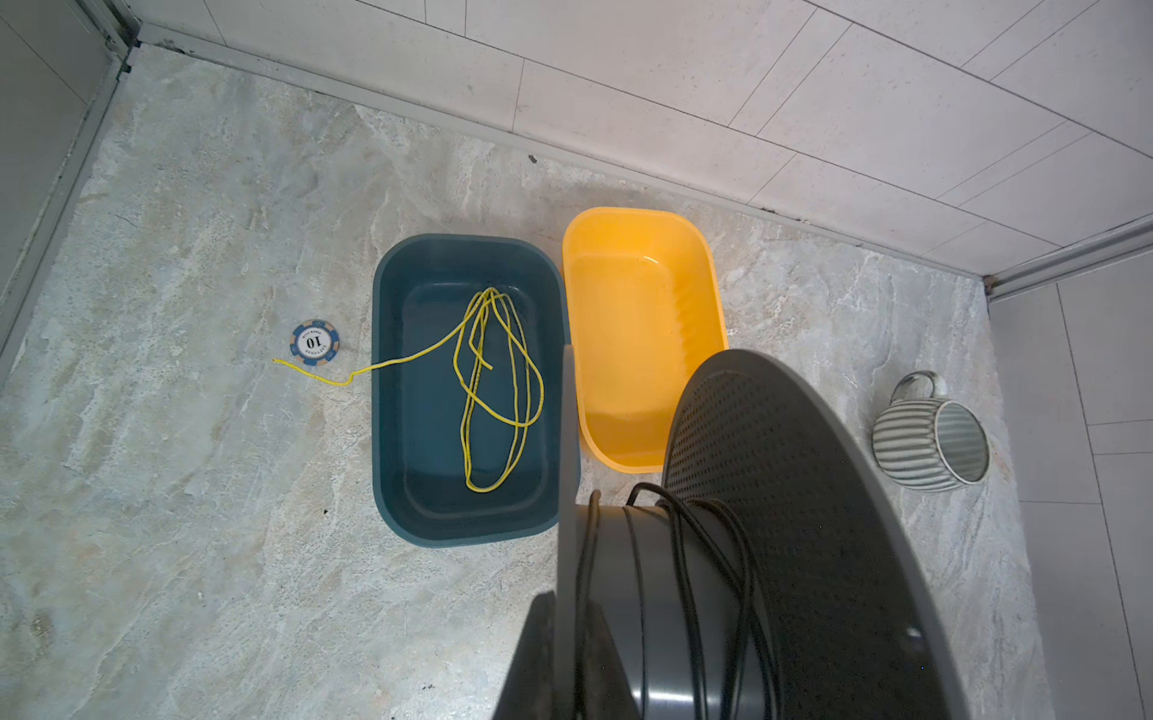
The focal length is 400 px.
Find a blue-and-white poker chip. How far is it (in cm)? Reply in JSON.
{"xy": [314, 346], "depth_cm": 36.8}
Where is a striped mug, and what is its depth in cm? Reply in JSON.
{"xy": [931, 443], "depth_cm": 43.3}
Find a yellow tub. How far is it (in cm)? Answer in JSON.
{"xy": [646, 318], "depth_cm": 45.7}
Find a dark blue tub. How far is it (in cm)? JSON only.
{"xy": [434, 271], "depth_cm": 38.8}
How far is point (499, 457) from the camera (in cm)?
38.6
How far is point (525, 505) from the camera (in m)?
0.38
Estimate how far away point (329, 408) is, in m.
0.36
